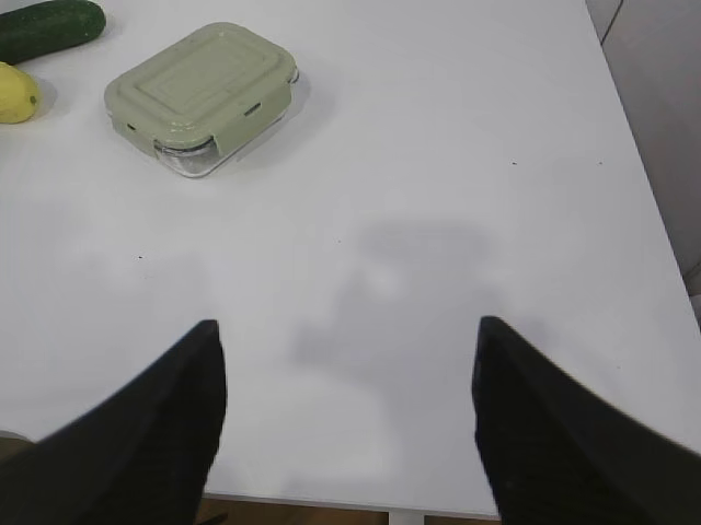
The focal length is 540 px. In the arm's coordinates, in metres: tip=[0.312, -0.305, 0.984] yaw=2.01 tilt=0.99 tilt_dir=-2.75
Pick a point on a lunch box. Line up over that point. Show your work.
Lunch box: at (203, 97)
Going straight down, the gripper lands at: (314, 495)
Error right in the picture ≈ -0.091 m
Error up in the picture ≈ 0.272 m
Picture right, in the arm's axes = (cos(yaw), sin(yaw)) = (cos(2.01), sin(2.01)) = (-0.425, 0.905)
Picture up, in the arm's axes = (-sin(yaw), cos(yaw)) = (-0.905, -0.425)
Move = error right × picture right + error up × picture up = -0.091 × (-0.425, 0.905) + 0.272 × (-0.905, -0.425) = (-0.207, -0.198) m
Target = tip + move = (0.312, -0.305) + (-0.207, -0.198) = (0.105, -0.503) m
Distance to move = √((-0.207)² + (-0.198)²) = 0.286 m
Lined up before moving (within 0.02 m)? 0.286 ≥ 0.02, so no
